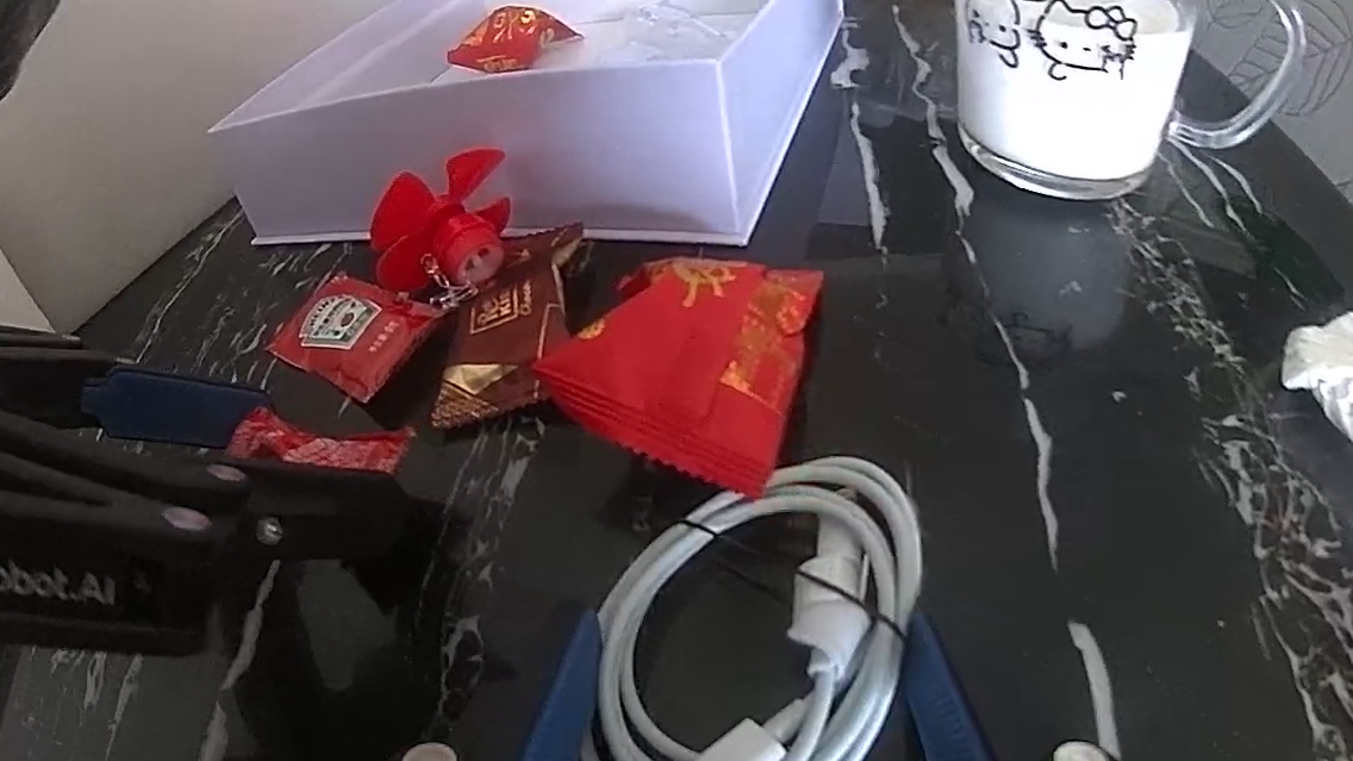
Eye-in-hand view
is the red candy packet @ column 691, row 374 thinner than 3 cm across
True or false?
false

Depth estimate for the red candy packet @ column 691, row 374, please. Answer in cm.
14.4

